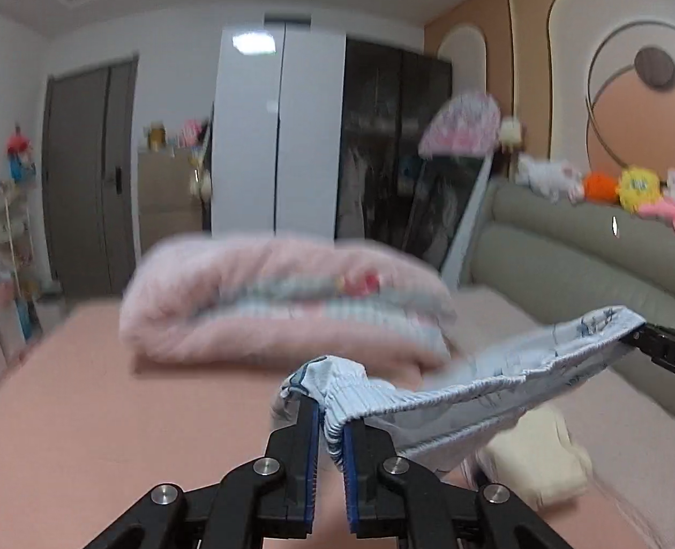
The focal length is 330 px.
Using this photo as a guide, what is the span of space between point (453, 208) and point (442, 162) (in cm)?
36.1

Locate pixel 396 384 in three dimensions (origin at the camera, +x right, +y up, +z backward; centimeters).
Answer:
(15.5, -28.4, -82.2)

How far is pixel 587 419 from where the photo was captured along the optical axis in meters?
0.622

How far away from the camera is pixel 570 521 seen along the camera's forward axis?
0.373 meters

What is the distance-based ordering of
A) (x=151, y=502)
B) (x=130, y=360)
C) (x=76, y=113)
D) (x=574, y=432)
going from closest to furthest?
(x=151, y=502), (x=574, y=432), (x=130, y=360), (x=76, y=113)

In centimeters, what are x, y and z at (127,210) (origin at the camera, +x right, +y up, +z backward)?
(-153.1, 51.4, -204.8)

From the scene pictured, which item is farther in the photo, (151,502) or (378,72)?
(378,72)

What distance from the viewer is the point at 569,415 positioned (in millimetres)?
647

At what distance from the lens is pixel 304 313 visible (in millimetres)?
817

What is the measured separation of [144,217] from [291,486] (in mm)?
2244

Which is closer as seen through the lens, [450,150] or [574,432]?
[574,432]

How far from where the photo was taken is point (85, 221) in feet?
6.472

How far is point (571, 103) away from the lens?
3.621ft

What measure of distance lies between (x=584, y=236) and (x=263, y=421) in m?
1.276

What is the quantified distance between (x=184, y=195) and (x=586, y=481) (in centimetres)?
225.0

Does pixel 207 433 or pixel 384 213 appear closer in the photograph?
pixel 207 433

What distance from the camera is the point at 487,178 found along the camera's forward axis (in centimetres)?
171.9

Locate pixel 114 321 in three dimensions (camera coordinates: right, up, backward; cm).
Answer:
(-81.7, -15.2, -100.3)

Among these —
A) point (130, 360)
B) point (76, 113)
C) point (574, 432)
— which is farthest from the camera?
point (76, 113)

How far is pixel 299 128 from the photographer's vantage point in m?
1.879

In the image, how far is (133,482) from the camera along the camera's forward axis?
1.415ft

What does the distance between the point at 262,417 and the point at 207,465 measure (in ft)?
0.576

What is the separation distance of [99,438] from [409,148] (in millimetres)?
2230
